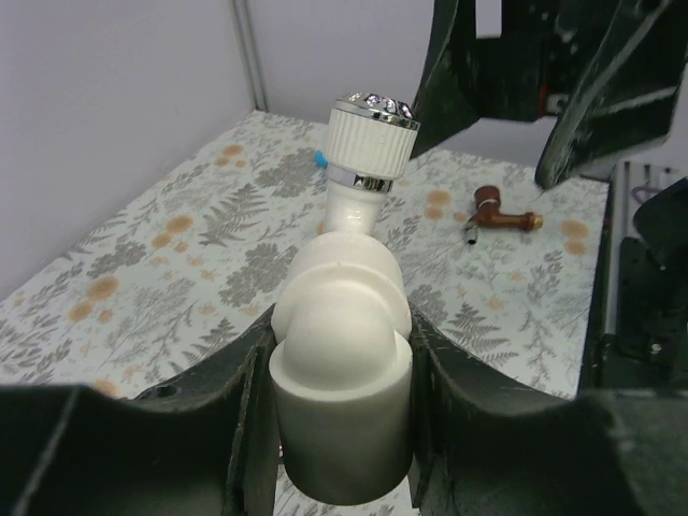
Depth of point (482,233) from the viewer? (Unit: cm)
60.8
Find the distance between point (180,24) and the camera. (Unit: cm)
70.7
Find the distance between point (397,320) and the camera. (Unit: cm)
10.9
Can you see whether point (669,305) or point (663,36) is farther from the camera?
point (669,305)
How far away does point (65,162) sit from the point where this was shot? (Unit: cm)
59.9
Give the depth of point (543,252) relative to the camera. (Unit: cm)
57.6
